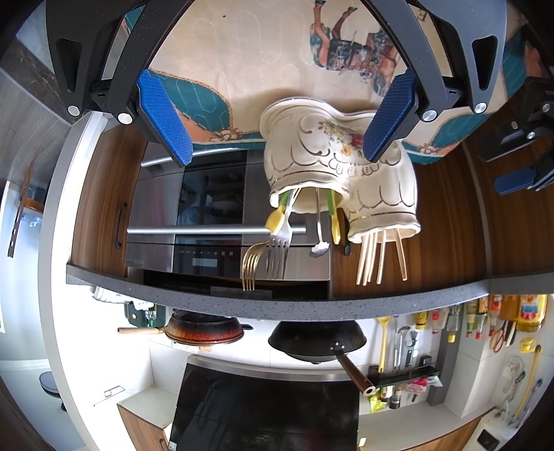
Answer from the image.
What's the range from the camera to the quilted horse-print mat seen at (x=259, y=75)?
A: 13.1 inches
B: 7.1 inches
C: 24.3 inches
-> B
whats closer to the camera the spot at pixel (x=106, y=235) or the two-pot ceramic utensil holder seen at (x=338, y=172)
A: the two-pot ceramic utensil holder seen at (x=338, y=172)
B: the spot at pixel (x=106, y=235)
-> A
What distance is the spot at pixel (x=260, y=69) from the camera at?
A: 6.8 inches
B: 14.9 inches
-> A
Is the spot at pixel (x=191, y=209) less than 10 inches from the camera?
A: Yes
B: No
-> B
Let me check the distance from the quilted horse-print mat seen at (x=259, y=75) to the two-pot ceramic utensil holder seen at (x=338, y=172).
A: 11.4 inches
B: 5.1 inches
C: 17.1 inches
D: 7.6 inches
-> B
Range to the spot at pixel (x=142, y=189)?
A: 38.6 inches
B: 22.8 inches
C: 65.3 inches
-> B
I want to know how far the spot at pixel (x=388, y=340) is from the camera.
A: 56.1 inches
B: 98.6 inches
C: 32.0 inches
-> C
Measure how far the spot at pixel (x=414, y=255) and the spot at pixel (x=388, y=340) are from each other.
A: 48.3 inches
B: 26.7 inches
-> B
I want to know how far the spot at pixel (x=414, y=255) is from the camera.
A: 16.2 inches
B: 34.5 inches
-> A
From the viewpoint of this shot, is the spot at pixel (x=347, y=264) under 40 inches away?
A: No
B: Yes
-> B
